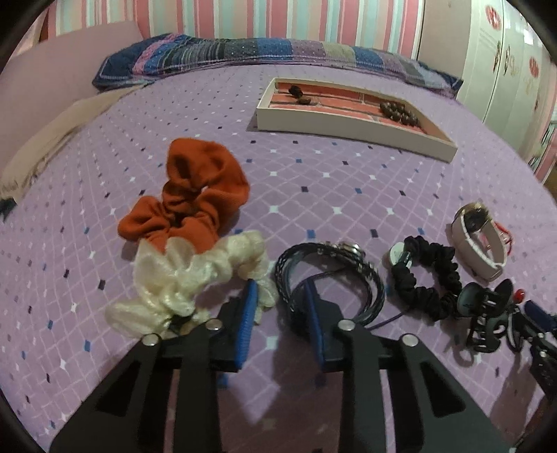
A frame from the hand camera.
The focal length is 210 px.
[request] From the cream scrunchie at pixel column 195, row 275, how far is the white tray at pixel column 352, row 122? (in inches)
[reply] 10.7 in
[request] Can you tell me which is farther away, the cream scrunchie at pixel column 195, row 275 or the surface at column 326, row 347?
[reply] the cream scrunchie at pixel column 195, row 275
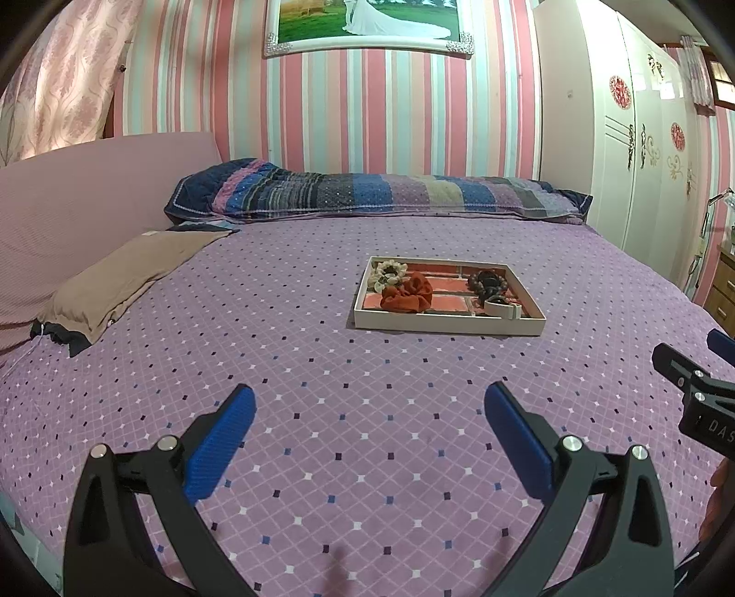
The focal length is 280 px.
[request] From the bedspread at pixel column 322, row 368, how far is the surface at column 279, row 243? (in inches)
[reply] 23.2 in
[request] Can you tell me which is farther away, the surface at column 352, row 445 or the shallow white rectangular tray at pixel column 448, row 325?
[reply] the shallow white rectangular tray at pixel column 448, row 325
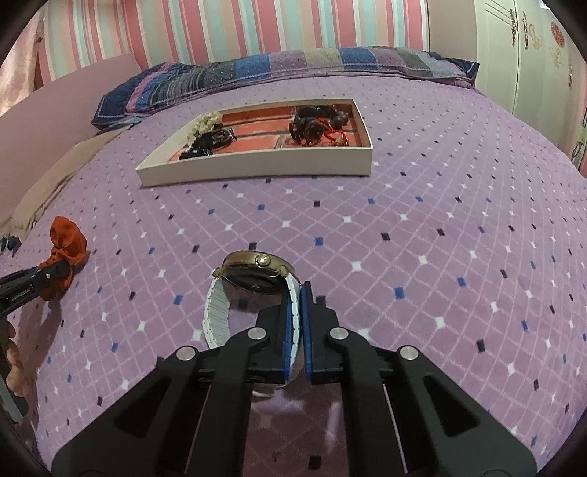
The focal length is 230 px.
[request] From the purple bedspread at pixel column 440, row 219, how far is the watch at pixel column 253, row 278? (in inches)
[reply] 6.8 in
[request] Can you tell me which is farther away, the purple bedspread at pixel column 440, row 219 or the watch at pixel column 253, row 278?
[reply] the purple bedspread
